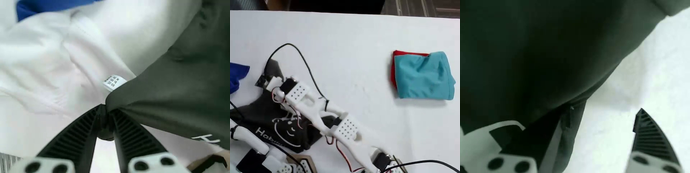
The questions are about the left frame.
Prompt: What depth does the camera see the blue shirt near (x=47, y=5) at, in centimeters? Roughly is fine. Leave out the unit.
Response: 17

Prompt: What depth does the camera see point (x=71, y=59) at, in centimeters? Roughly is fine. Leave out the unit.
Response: 21

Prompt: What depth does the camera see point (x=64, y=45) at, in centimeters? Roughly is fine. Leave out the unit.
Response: 20

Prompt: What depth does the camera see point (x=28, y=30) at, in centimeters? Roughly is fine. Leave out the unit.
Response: 16

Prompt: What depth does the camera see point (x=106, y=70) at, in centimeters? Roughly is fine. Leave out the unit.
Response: 21

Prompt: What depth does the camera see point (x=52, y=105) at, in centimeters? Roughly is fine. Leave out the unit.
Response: 20

